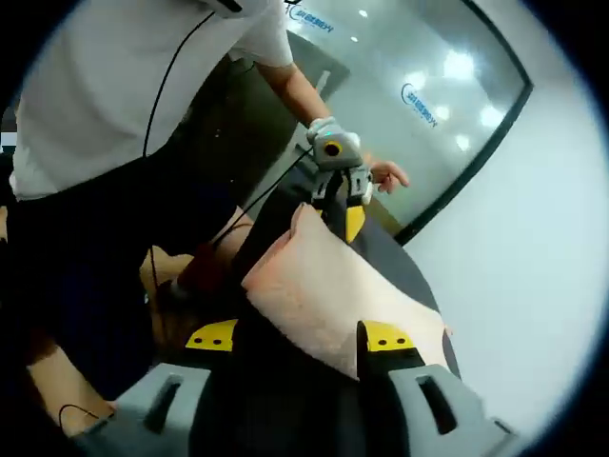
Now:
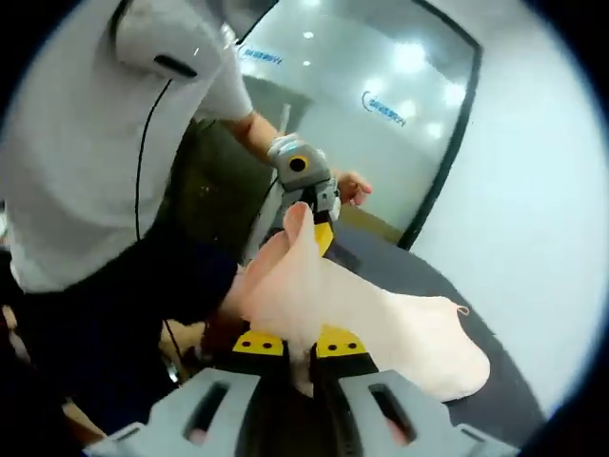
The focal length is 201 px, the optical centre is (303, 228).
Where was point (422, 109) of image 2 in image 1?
[456, 118]
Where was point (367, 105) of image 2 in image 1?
[405, 96]
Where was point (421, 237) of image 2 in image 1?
[417, 238]
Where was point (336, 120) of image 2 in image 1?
[370, 100]
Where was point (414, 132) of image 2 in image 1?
[442, 137]
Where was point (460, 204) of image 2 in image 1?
[465, 219]
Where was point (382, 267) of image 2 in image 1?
[376, 252]
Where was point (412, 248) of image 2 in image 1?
[406, 246]
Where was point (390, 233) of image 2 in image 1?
[390, 224]
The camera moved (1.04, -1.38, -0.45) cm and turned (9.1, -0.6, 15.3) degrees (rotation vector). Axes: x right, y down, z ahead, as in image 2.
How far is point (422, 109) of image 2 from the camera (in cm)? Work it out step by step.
In image 1: (456, 118)
Lens distortion: too large to triangulate
Depth by eye ≈ 75.4 cm
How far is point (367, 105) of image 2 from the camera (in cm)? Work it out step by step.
In image 1: (405, 96)
Lens distortion: too large to triangulate
Depth by eye ≈ 77.7 cm
